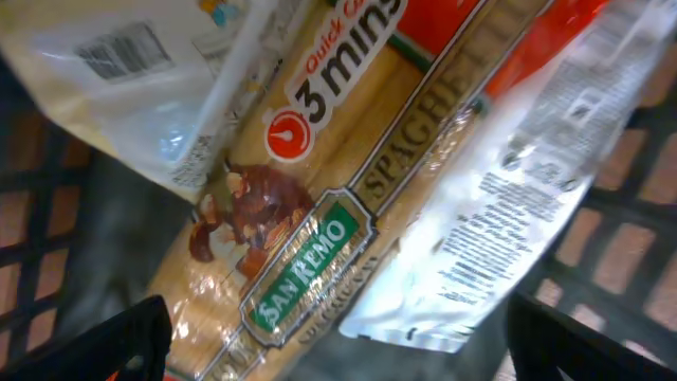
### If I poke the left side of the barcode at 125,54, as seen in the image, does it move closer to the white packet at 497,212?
yes

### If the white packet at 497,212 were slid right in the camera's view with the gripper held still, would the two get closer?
no

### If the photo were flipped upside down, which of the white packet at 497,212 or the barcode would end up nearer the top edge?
the white packet

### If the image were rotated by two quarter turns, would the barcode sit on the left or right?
right

